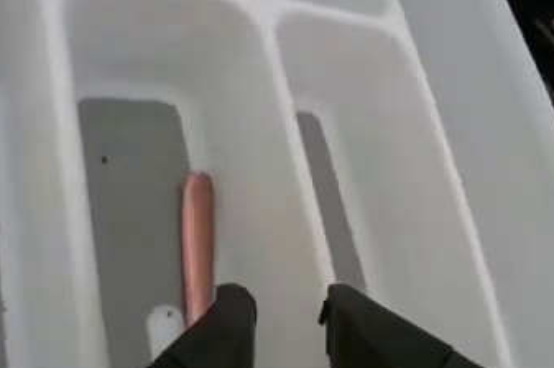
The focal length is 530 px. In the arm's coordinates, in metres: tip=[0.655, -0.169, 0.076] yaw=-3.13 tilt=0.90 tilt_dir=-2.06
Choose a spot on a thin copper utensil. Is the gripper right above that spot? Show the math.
Thin copper utensil: pixel (198, 191)
Going straight down, the gripper lands at: (180, 350)
Error right in the picture ~ 0.001 m
Error up in the picture ~ 0.048 m
Picture right, in the arm's axes = (cos(yaw), sin(yaw)) = (cos(-3.13), sin(-3.13)) = (-1.000, -0.012)
Picture up, in the arm's axes = (-sin(yaw), cos(yaw)) = (0.012, -1.000)
Move = error right * picture right + error up * picture up = 0.001 * (-1.000, -0.012) + 0.048 * (0.012, -1.000) = (0.000, -0.048) m
Target = tip + move = (0.655, -0.169) + (0.000, -0.048) = (0.655, -0.217) m
Distance to move = sqrt(0.000**2 + (-0.048)**2) = 0.048 m
Lined up (within 0.02 m)? 0.048 >= 0.02, so no
